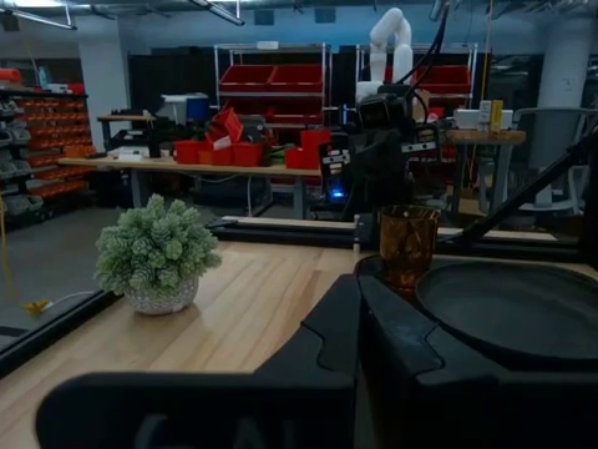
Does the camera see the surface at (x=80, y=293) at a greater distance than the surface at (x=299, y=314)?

Yes

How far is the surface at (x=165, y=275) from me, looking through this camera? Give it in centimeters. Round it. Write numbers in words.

Forty-seven centimetres

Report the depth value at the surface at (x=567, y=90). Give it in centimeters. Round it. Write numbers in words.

Four hundred thirty-nine centimetres

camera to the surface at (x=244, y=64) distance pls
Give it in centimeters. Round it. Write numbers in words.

Four hundred forty-eight centimetres

